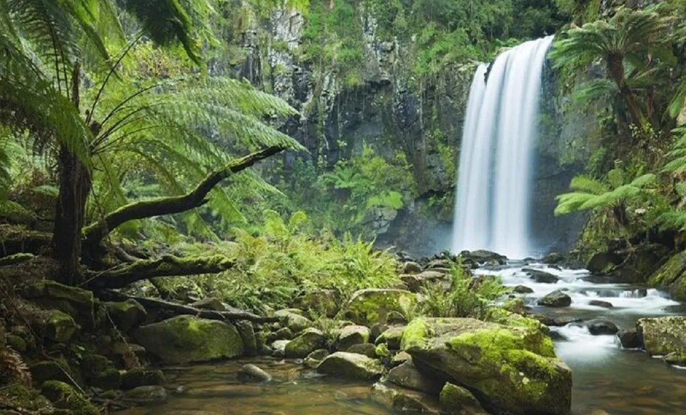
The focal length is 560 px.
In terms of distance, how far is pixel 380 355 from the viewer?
13.8ft

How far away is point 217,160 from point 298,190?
1643 cm

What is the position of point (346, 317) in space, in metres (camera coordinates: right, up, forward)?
(0.03, -1.07, 5.41)

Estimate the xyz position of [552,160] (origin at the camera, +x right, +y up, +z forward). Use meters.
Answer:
(6.21, 1.40, 16.45)

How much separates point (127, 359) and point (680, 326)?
4.41 m

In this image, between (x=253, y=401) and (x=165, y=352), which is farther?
(x=165, y=352)

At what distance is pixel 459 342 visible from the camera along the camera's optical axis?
3.44 m

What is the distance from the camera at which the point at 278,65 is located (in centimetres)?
2047

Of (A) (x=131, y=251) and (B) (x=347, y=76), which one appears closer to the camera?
(A) (x=131, y=251)

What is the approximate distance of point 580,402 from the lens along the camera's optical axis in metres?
3.54

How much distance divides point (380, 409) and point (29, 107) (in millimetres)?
2461

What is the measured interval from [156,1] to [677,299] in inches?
292

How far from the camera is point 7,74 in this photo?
241 centimetres

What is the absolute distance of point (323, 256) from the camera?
7.72m

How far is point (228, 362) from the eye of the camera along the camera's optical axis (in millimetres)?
4441

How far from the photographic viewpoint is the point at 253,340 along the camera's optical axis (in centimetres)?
480

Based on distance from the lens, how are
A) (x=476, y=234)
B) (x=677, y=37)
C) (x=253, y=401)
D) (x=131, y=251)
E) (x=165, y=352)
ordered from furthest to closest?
(x=476, y=234), (x=677, y=37), (x=131, y=251), (x=165, y=352), (x=253, y=401)

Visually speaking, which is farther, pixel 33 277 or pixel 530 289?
pixel 530 289

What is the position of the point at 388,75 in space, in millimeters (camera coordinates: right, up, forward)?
(1646, 4714, 19906)

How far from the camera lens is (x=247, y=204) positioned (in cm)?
1819

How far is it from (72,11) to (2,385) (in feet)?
6.75

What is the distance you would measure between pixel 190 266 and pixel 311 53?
17527 mm

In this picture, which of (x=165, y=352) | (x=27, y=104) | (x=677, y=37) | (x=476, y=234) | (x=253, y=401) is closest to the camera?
(x=27, y=104)
